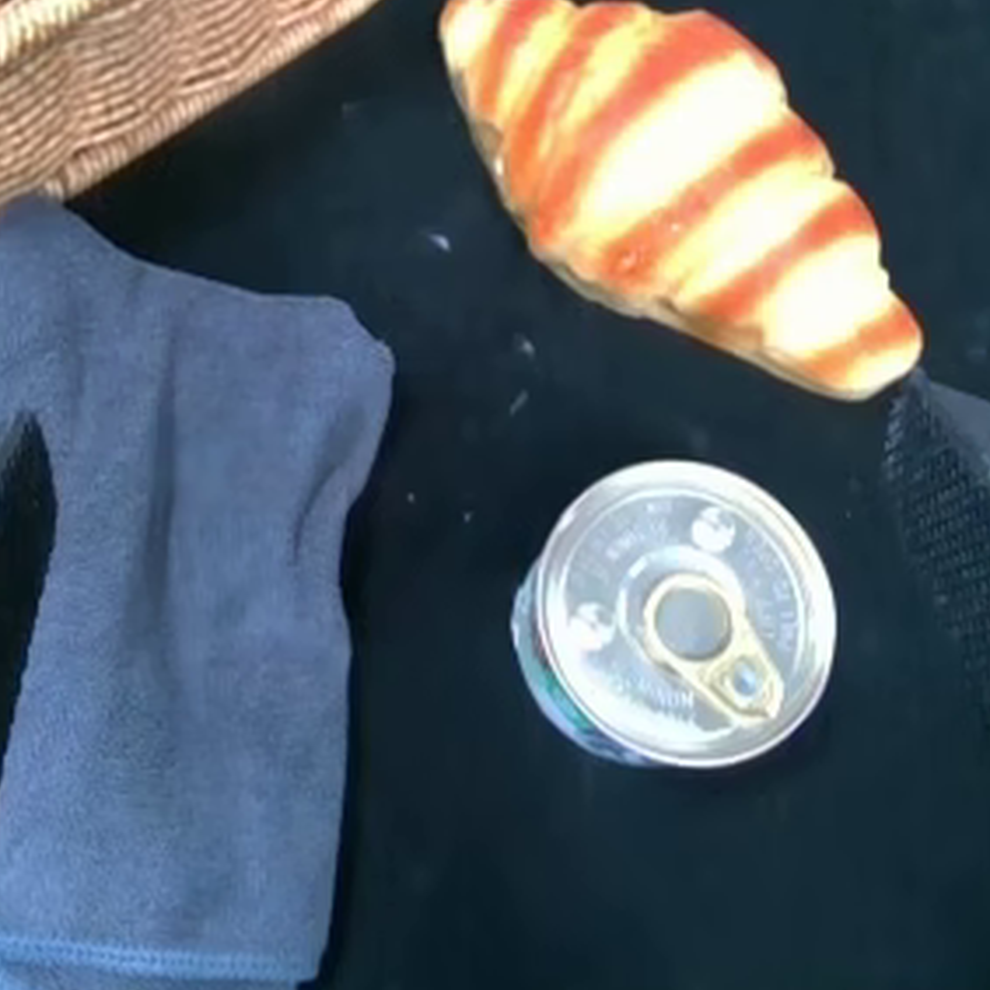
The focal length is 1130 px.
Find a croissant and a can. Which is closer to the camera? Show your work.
Croissant: at (690, 215), depth: about 27.8 cm
Can: at (673, 599), depth: about 24.6 cm
Comparison: 24.6 < 27.8
Answer: can
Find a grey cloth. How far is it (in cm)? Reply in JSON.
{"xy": [201, 390], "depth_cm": 26.9}
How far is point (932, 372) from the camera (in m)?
0.31
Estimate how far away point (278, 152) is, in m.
0.31
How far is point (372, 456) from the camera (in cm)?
27.7
